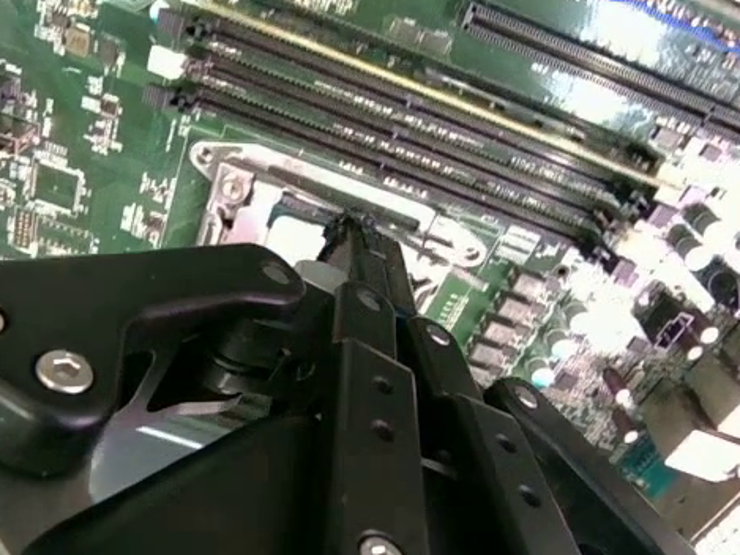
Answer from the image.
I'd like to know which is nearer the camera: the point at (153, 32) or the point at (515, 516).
The point at (515, 516).
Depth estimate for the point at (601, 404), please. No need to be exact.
About 253 mm.
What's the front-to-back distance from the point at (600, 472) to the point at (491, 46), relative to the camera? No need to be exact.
About 74 mm.
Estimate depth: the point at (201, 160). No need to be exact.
About 203 mm.
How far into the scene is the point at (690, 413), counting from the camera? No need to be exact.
About 229 mm.
